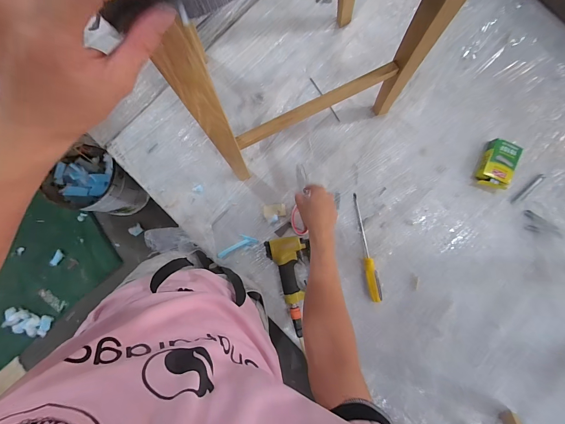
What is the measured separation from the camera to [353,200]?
784 mm

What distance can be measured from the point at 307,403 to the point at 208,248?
0.535 m

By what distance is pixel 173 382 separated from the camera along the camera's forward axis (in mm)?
236

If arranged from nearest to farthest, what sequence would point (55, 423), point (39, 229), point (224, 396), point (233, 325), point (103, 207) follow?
point (55, 423), point (224, 396), point (233, 325), point (103, 207), point (39, 229)

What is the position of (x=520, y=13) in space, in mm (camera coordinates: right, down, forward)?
(688, -573, 819)

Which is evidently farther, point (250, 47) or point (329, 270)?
point (250, 47)

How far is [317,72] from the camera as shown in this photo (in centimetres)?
81.2

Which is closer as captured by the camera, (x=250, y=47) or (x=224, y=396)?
(x=224, y=396)

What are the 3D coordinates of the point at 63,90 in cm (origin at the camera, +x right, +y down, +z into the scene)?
(-13.7, -7.6, 17.7)

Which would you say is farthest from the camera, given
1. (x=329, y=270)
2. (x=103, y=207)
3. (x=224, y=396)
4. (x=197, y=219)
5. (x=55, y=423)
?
(x=103, y=207)

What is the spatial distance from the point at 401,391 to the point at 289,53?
96.8 cm

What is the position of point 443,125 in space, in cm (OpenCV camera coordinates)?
(45.8, -24.5, 80.6)

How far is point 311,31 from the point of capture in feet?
2.686

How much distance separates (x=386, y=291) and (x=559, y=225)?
0.591m

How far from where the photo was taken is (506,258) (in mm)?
790

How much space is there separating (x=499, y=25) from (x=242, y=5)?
749mm

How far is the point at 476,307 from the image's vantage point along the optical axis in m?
0.765

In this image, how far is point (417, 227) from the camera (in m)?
0.774

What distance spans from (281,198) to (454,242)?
1.616ft

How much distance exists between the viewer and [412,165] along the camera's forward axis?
797 mm

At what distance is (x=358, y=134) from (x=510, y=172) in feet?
1.381

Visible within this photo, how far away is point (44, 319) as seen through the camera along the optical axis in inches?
52.20
